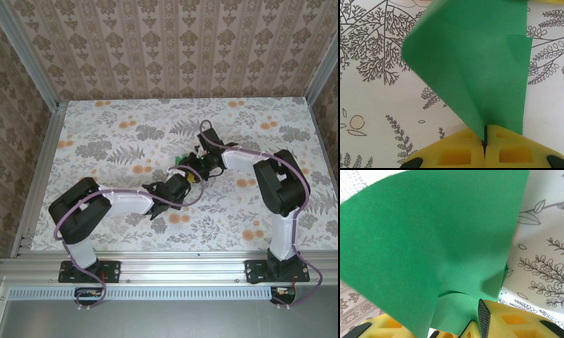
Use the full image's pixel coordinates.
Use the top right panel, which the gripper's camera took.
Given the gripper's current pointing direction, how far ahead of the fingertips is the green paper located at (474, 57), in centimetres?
Projected onto the approach axis, the distance from the fingertips to the green paper located at (474, 57) comes to 1 cm.
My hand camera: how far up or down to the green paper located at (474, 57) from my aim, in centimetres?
In the gripper frame, the green paper located at (474, 57)'s up/down displacement from the approach line is 4 cm up.
